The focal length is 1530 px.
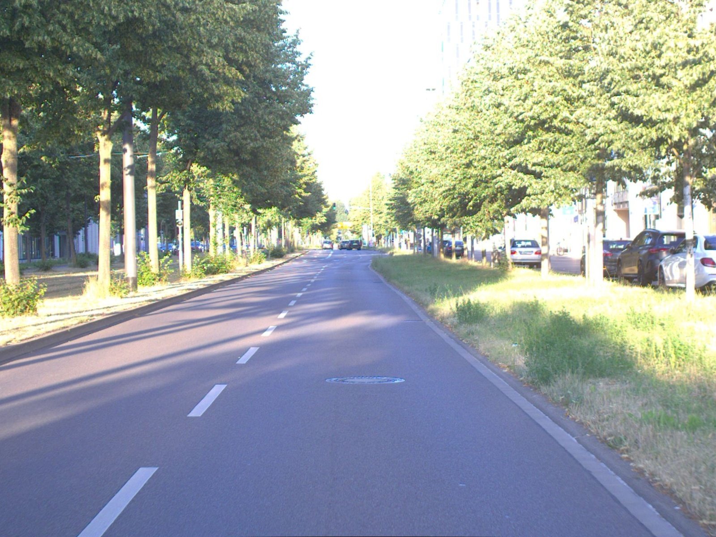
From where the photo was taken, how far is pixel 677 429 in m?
10.8

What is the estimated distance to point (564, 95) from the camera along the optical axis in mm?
37207

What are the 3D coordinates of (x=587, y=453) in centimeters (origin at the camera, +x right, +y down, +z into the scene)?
(164, 131, 1097)

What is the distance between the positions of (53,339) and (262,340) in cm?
357

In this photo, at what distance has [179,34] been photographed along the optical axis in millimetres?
28617

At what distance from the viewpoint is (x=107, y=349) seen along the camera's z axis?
72.4ft

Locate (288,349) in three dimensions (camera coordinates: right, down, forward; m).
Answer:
(-1.01, 1.17, 22.24)

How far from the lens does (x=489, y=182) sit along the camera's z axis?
57217mm

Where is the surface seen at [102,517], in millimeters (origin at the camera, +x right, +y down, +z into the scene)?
(-1411, 1365, 8468)

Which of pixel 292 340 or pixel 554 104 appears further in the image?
pixel 554 104

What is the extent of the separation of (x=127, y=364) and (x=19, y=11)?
810cm

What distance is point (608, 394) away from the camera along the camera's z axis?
1355cm

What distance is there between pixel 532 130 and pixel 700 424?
27180mm

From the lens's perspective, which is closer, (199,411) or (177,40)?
(199,411)

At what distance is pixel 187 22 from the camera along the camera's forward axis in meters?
28.9

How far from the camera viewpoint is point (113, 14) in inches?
989

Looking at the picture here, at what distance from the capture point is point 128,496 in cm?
922

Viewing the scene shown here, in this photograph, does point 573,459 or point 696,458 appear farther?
point 573,459

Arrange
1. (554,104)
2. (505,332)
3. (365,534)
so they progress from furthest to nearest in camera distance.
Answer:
(554,104), (505,332), (365,534)

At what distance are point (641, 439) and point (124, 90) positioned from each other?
25.1 m

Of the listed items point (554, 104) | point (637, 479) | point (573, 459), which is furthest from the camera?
point (554, 104)

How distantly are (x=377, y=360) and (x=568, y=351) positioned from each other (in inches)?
123

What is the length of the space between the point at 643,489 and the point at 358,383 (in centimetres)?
760
